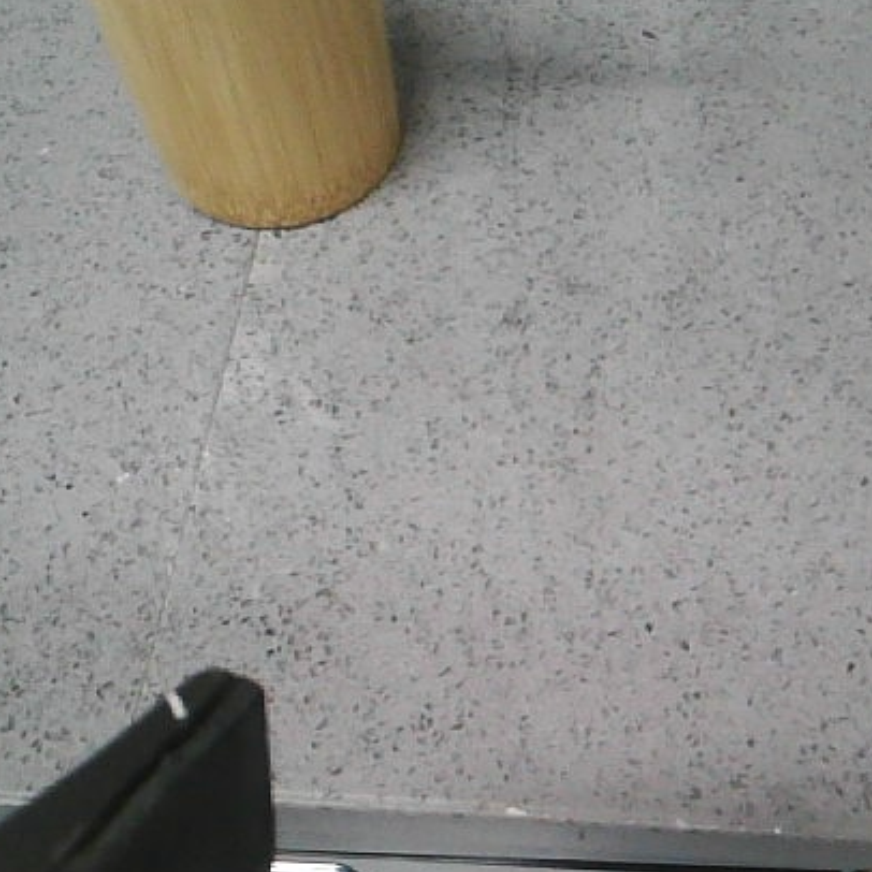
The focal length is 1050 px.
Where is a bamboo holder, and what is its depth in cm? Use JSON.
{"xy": [252, 63], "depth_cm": 28.4}
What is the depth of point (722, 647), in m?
0.270
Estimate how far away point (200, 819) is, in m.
0.097
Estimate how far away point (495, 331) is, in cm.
32.0
